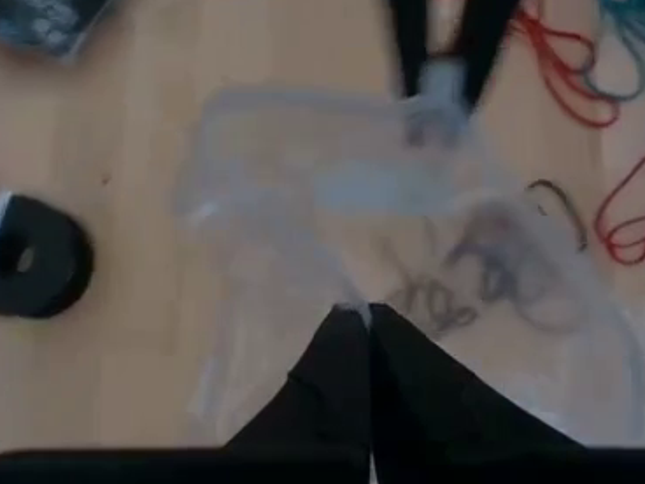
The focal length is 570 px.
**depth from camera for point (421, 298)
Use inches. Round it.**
13

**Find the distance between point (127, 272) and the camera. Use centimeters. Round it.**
34

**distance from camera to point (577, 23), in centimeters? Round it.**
37

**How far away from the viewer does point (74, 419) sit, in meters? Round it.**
0.32

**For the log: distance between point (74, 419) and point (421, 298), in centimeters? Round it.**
21

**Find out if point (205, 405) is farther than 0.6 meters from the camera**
No

